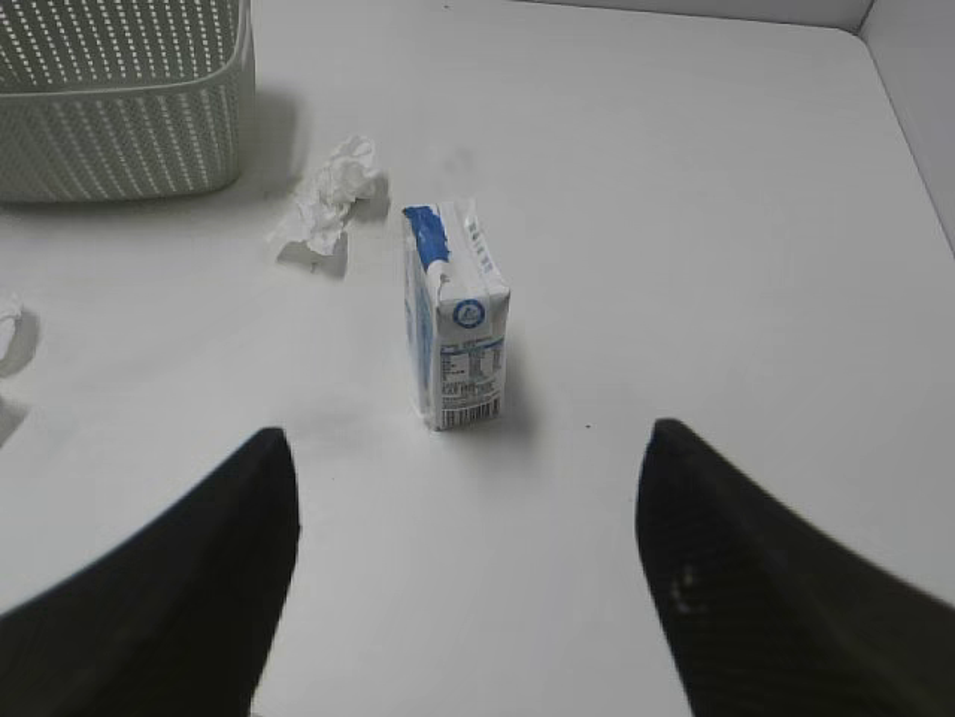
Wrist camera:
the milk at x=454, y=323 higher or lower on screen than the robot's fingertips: higher
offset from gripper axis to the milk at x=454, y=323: left by 0.005m, then down by 0.055m
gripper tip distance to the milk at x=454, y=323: 0.199m
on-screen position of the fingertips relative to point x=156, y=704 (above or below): above
